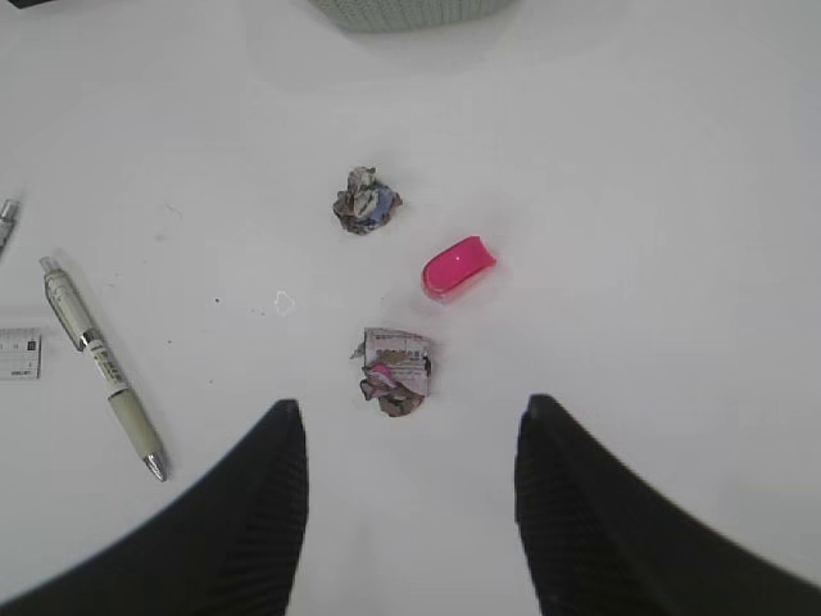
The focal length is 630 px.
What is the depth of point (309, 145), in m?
0.369
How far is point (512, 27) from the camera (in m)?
0.363
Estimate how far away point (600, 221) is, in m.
0.341
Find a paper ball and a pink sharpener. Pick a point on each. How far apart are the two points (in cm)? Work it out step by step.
Paper ball: pixel (395, 371), depth ≈ 31.5 cm
Pink sharpener: pixel (458, 267), depth ≈ 31.3 cm
Gap in the image plane ≈ 6.1 cm
Depth gap = 31.5 - 31.3 = 0.2 cm
Straight-line distance = √(gap in the image plane² + depth gap²) = √(6.1² + 0.2²) = 6.1 cm
